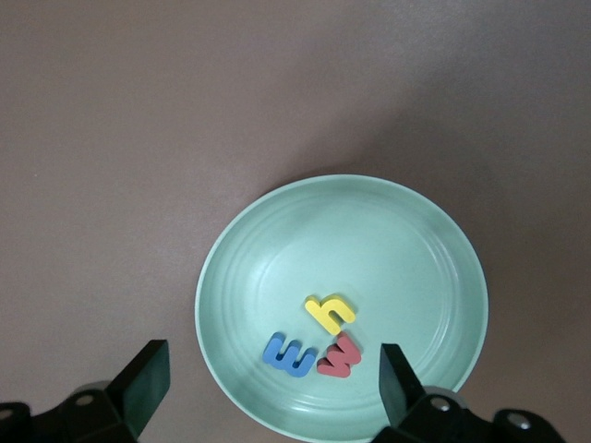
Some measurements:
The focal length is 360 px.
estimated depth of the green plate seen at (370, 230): 10 in
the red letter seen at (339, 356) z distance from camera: 11 in
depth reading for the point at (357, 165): 10 in
